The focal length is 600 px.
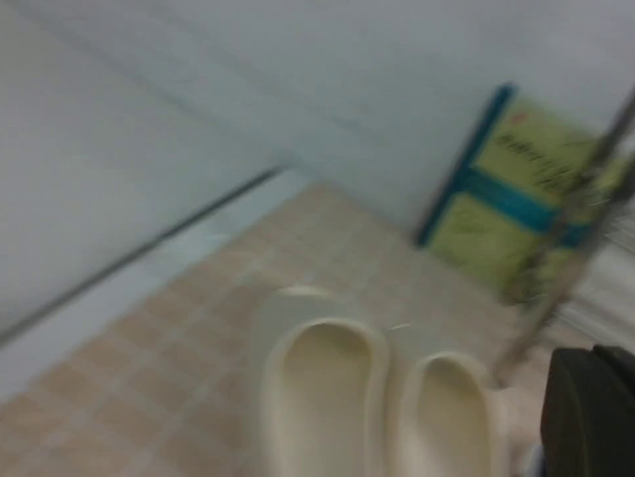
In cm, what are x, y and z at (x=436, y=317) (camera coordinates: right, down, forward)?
(15.0, 10.0, 74.7)

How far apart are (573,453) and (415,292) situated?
69.3 centimetres

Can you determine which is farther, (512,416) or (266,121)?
(266,121)

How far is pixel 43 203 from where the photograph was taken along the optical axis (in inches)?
25.21

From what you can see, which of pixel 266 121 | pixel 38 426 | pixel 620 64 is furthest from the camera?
pixel 266 121

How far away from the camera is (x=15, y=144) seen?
71.0cm

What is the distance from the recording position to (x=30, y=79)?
0.859 metres

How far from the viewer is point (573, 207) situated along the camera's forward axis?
0.749 m

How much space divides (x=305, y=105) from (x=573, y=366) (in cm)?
82.8

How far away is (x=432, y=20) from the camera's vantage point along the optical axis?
77.7 cm

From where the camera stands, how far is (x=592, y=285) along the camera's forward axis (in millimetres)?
806

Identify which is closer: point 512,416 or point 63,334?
point 63,334

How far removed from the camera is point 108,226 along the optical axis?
652mm

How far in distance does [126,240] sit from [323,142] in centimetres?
36.9

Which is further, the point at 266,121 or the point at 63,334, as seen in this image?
the point at 266,121

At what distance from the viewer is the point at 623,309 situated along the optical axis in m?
0.803

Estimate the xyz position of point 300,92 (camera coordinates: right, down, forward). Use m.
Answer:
(-0.025, -0.217, 0.894)

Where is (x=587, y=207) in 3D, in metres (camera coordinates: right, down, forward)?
(0.345, -0.039, 0.744)

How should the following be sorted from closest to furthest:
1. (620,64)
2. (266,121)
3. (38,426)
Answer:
(38,426) → (620,64) → (266,121)

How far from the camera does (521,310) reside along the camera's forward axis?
0.848 m

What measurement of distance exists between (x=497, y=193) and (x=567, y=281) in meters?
0.233

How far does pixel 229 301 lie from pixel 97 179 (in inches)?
9.28

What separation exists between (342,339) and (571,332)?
16.86 inches
